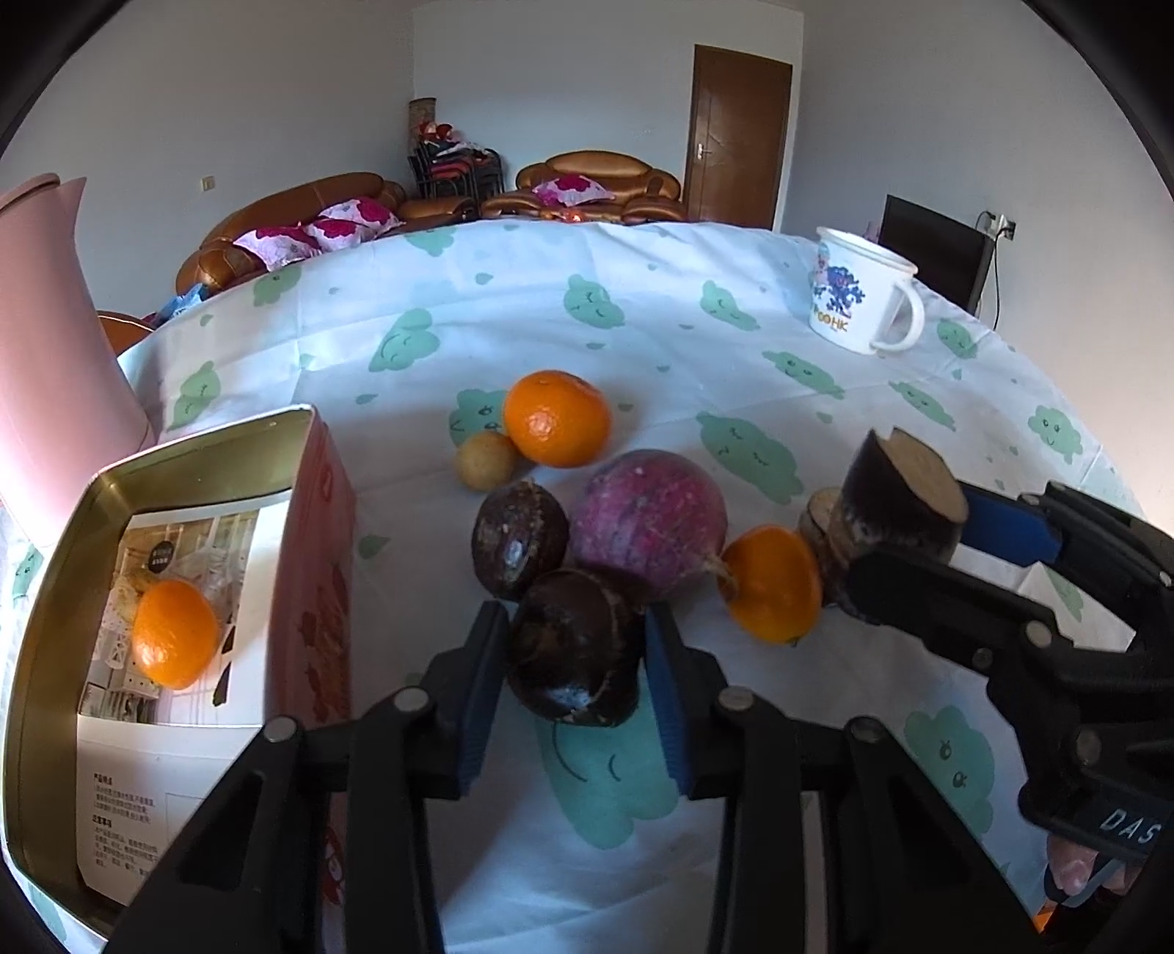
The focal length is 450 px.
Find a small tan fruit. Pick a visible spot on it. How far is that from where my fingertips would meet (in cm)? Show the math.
Where the fingertips would meet: at (574, 619), depth ≈ 13.1 cm
Small tan fruit: at (486, 459), depth ≈ 17.6 cm
Ahead = object depth − fingertip depth = 17.6 − 13.1 = 4.5 cm
Right of the fingertips ≈ -3.5 cm
Down from the fingertips ≈ -5.2 cm
Total distance = √(ahead² + right² + down²) = √(4.5² + (-3.5)² + (-5.2)²) = 7.7 cm
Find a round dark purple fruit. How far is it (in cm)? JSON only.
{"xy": [577, 641], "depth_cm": 10.8}
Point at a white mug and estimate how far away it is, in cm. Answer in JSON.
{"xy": [862, 282], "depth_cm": 27.9}
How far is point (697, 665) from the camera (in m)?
0.088
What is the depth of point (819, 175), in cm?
242.9
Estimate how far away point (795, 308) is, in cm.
36.9
